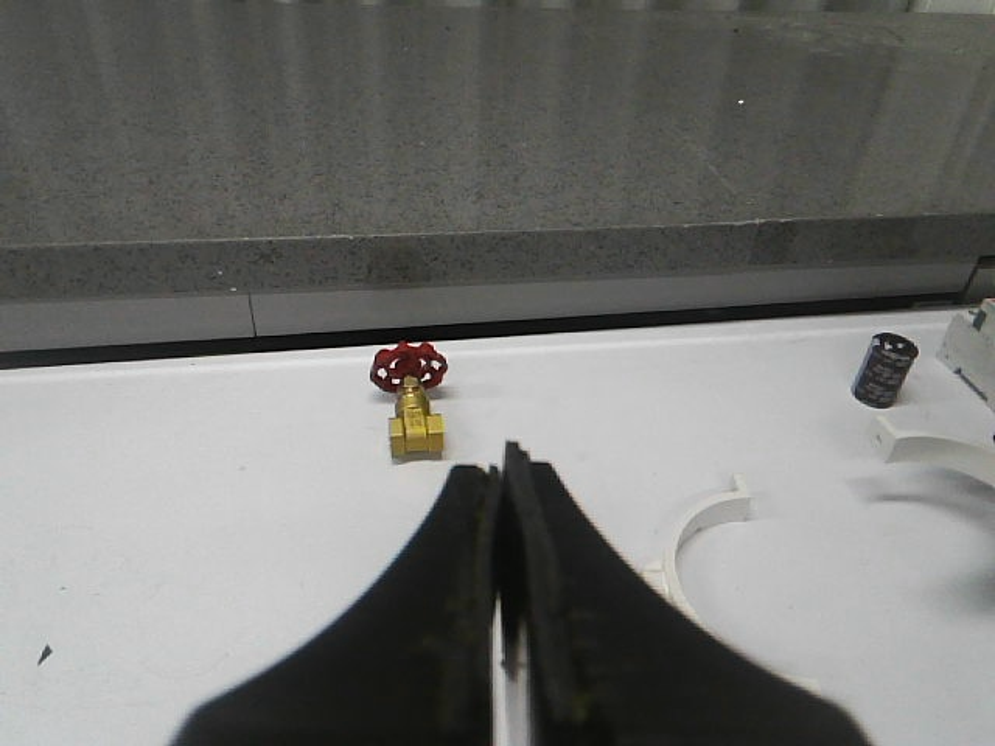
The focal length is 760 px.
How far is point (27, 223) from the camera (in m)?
0.504
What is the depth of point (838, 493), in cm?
47.0
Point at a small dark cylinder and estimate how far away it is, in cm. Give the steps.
Pixel: (890, 356)
Opposite edges: (866, 404), (900, 336)
Size in pixels = √((900 − 866)² + (404 − 336)²) = 76 px
Actual size ≈ 5.2 cm
Distance = focal length × actual size ÷ size in pixels = 760 × 5.2 ÷ 76 = 52.0 cm
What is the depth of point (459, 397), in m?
0.529
